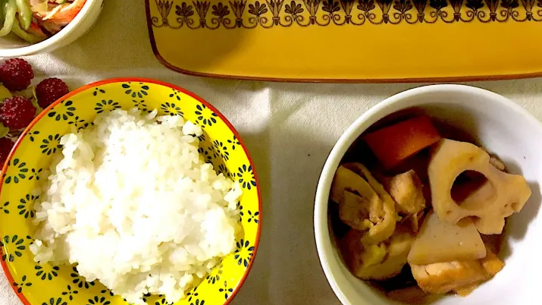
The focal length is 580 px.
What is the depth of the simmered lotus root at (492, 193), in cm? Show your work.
Opposite edges: (433, 152), (519, 211)
Real size ≈ 4.7 cm
Apparent size = sqrt((519 - 433)^2 + (211 - 152)^2) = 104 px
Distance = focal length * real size / apparent size = 580 * 4.7 / 104 = 26.2 cm
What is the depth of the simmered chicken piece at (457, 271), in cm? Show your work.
Opposite edges: (416, 284), (503, 266)
Real size ≈ 3.9 cm
Apparent size = sqrt((503 - 416)^2 + (284 - 266)^2) = 89 px
Distance = focal length * real size / apparent size = 580 * 3.9 / 89 = 25.4 cm
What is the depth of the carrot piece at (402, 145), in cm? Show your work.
Opposite edges: (374, 154), (431, 120)
Real size ≈ 3.1 cm
Apparent size = sqrt((431 - 374)^2 + (154 - 120)^2) = 66 px
Distance = focal length * real size / apparent size = 580 * 3.1 / 66 = 27.2 cm
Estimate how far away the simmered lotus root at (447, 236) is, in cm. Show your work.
Opposite edges: (407, 257), (486, 250)
Real size ≈ 3.6 cm
Apparent size = sqrt((486 - 407)^2 + (257 - 250)^2) = 79 px
Distance = focal length * real size / apparent size = 580 * 3.6 / 79 = 26.4 cm
